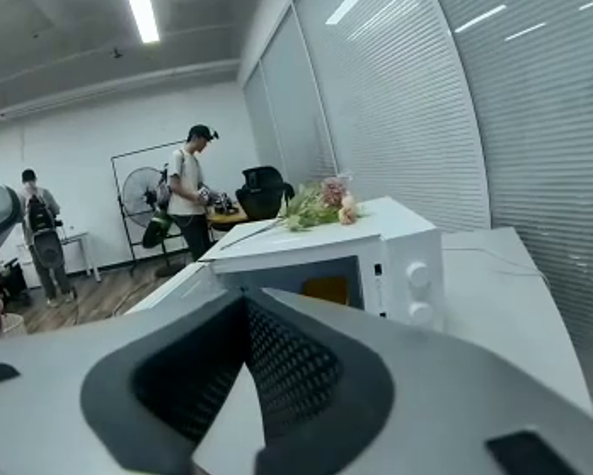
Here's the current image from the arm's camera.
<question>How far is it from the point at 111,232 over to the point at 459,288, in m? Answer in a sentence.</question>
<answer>It comes to 5.01 m.</answer>
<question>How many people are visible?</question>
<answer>Two people.</answer>
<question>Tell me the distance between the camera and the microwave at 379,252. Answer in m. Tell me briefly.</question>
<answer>0.51 m, roughly.</answer>
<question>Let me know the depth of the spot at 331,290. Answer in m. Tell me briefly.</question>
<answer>Estimated at 0.72 m.</answer>
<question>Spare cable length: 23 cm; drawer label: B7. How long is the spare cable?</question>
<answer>The spare cable is 23 cm long.</answer>
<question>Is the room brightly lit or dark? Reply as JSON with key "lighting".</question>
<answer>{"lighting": "brightly lit"}</answer>
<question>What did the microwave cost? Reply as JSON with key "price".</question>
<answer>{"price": "can't tell from the photo"}</answer>
